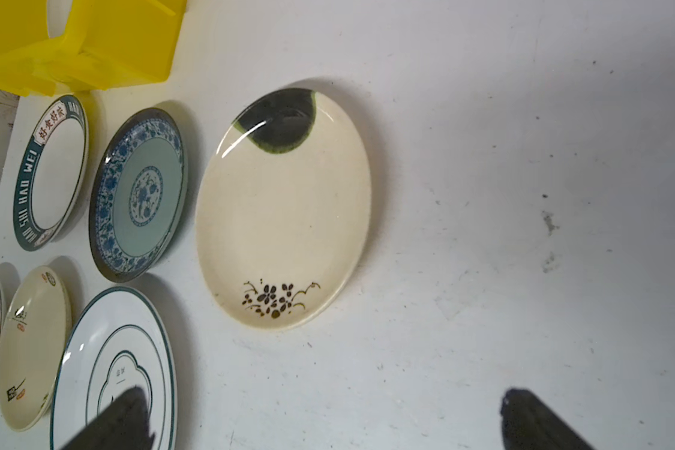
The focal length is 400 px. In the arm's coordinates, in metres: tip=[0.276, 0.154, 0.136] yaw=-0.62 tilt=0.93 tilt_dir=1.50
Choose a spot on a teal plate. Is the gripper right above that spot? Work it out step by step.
Teal plate: pixel (140, 178)
Spot straight below the gripper: (471, 355)
Error right in the picture ≈ -0.299 m
Error up in the picture ≈ 0.134 m
Picture right, in the arm's axes = (cos(yaw), sin(yaw)) = (cos(-0.62), sin(-0.62)) = (0.814, -0.581)
Picture up, in the arm's axes = (-sin(yaw), cos(yaw)) = (0.581, 0.814)
Move = error right × picture right + error up × picture up = -0.299 × (0.814, -0.581) + 0.134 × (0.581, 0.814) = (-0.166, 0.283) m
New position = tip + move = (0.276, 0.154) + (-0.166, 0.283) = (0.110, 0.437) m
Distance to move = √((-0.166)² + 0.283²) = 0.328 m
Lined up (within 0.02 m)? 0.328 ≥ 0.02, so no
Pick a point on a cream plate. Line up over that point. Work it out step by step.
Cream plate: pixel (284, 195)
Spot straight below the gripper: (471, 355)
Error right in the picture ≈ -0.118 m
Error up in the picture ≈ 0.091 m
Picture right, in the arm's axes = (cos(yaw), sin(yaw)) = (cos(-0.62), sin(-0.62)) = (0.814, -0.581)
Picture up, in the arm's axes = (-sin(yaw), cos(yaw)) = (0.581, 0.814)
Move = error right × picture right + error up × picture up = -0.118 × (0.814, -0.581) + 0.091 × (0.581, 0.814) = (-0.043, 0.143) m
New position = tip + move = (0.276, 0.154) + (-0.043, 0.143) = (0.233, 0.297) m
Distance to move = √((-0.043)² + 0.143²) = 0.149 m
Lined up already (within 0.02 m)? 0.149 ≥ 0.02, so no
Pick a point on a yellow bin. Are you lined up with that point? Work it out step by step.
Yellow bin: pixel (112, 48)
Spot straight below the gripper: (471, 355)
Error right in the picture ≈ -0.268 m
Error up in the picture ≈ 0.228 m
Picture right, in the arm's axes = (cos(yaw), sin(yaw)) = (cos(-0.62), sin(-0.62)) = (0.814, -0.581)
Picture up, in the arm's axes = (-sin(yaw), cos(yaw)) = (0.581, 0.814)
Move = error right × picture right + error up × picture up = -0.268 × (0.814, -0.581) + 0.228 × (0.581, 0.814) = (-0.086, 0.341) m
New position = tip + move = (0.276, 0.154) + (-0.086, 0.341) = (0.190, 0.495) m
Distance to move = √((-0.086)² + 0.341²) = 0.352 m
Lined up (within 0.02 m)? 0.352 ≥ 0.02, so no
